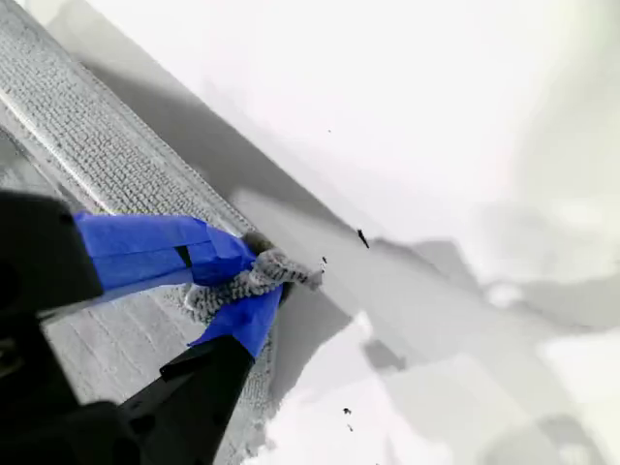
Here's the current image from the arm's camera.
Question: How much is the distance from pixel (538, 115) to pixel (557, 196) (centimetres)?
Answer: ~2.5 centimetres

Question: What's the distance from my viewpoint to pixel (573, 216) (centimetres)?
Answer: ~13.1 centimetres

Question: Give me the direct distance from pixel (602, 143) to pixel (518, 241). (in centimetres)
Answer: ~3.6 centimetres

Question: Not the pixel distance, the real one: how far is pixel (521, 140) from pixel (573, 216) (centimetres)?
Answer: ~2.7 centimetres

